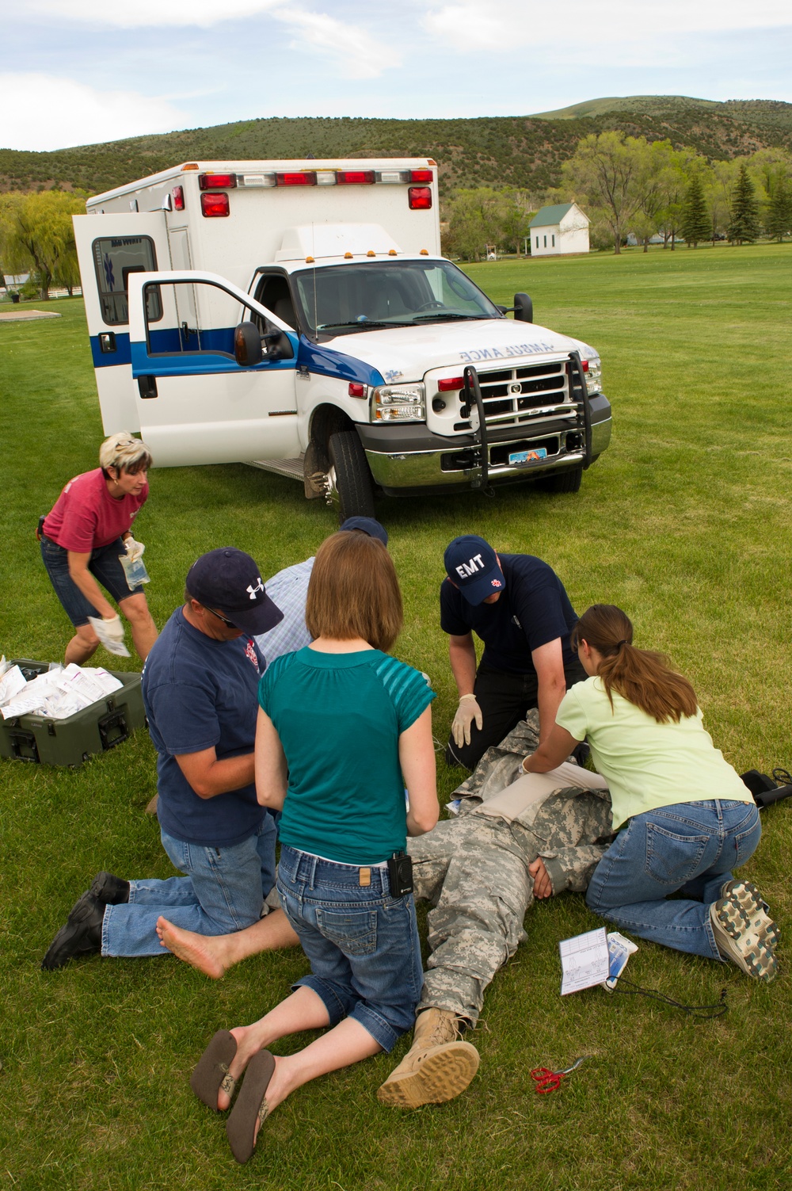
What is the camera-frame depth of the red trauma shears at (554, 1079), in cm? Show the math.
Edge pixels: (529, 1072), (588, 1058)
True size across the line of sight ≈ 17.5 cm
Apparent size = sqrt((588 - 529)^2 + (1072 - 1058)^2) = 61 px
Focal length ≈ 910 px
Depth = focal length * true size / apparent size = 910 * 17.5 / 61 = 261.1 cm
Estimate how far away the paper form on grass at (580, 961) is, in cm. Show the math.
Edge pixels: (604, 927), (561, 994)
True size across the line of sight ≈ 26.3 cm
Apparent size = sqrt((604 - 561)^2 + (994 - 927)^2) = 80 px
Depth = focal length * true size / apparent size = 910 * 26.3 / 80 = 299.2 cm
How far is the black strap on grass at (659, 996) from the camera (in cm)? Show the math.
Edge pixels: (612, 992), (726, 999)
True size across the line of sight ≈ 35.1 cm
Apparent size = sqrt((726 - 612)^2 + (999 - 992)^2) = 114 px
Depth = focal length * true size / apparent size = 910 * 35.1 / 114 = 280.2 cm
